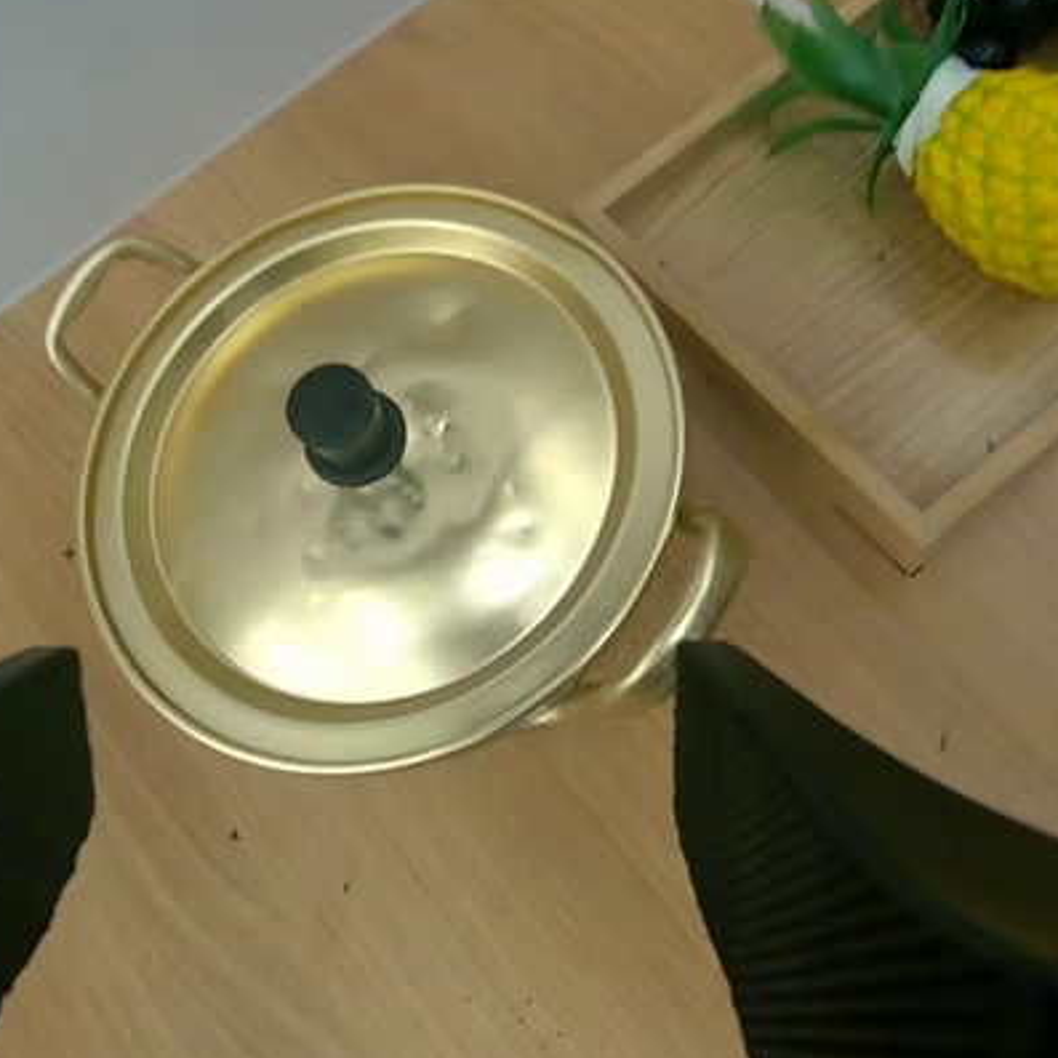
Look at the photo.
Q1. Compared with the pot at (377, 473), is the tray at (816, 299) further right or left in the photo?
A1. right

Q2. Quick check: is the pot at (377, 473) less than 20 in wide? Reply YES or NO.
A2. YES

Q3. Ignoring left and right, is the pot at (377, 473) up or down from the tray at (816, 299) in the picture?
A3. down

